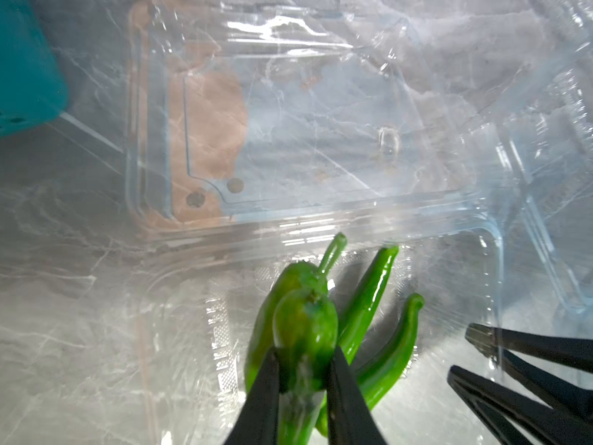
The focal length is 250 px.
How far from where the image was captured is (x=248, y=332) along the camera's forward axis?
0.16 meters

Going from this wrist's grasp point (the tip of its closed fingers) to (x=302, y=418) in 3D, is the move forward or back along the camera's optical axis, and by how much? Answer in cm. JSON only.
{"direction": "back", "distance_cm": 3.3}

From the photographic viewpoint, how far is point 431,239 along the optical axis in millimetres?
187

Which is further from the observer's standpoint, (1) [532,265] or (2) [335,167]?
(1) [532,265]

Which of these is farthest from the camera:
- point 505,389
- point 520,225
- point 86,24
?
point 520,225

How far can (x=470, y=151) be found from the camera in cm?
19.3

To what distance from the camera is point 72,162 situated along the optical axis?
0.473 feet

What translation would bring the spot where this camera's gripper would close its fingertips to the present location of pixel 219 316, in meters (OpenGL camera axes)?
(-0.052, -0.006, -0.064)

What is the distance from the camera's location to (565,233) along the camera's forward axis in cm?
21.3

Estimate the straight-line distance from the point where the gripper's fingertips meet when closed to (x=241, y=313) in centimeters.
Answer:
7.7

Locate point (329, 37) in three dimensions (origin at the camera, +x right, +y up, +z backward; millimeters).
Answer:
(23, 121, -171)

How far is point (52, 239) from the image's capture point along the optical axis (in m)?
0.14

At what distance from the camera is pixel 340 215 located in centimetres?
17.4

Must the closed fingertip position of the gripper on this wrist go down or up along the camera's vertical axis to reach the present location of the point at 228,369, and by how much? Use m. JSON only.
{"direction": "down", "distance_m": 0.038}

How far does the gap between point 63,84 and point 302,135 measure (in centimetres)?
13.6

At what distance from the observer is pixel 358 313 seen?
16.7 centimetres

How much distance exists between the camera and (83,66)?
0.14 m

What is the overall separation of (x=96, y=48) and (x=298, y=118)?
0.12 meters

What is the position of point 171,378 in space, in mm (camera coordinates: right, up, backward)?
(-75, -88, -155)

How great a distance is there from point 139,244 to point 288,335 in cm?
11.6

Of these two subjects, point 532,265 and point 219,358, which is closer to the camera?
point 219,358

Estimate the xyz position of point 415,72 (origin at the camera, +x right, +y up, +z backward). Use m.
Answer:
(0.090, 0.107, -0.184)

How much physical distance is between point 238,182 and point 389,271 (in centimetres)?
11.8

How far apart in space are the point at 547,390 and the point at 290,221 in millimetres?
177

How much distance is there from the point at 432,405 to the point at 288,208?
0.589 ft

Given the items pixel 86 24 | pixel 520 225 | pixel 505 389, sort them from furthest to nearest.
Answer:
1. pixel 520 225
2. pixel 86 24
3. pixel 505 389

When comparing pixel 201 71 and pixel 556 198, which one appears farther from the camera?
pixel 556 198
